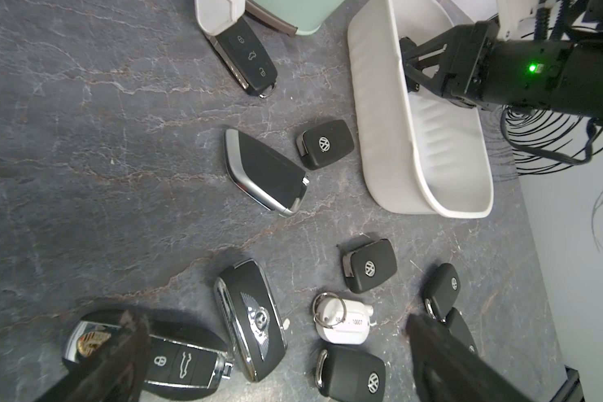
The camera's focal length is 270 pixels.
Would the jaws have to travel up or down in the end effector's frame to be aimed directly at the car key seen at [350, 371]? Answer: Go down.
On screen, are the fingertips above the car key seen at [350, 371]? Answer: Yes.
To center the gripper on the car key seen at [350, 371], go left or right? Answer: Should be right.
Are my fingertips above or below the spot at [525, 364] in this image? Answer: The fingertips appear above the spot at [525, 364] in the image.
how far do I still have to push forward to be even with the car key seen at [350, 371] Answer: It's 56 millimeters.
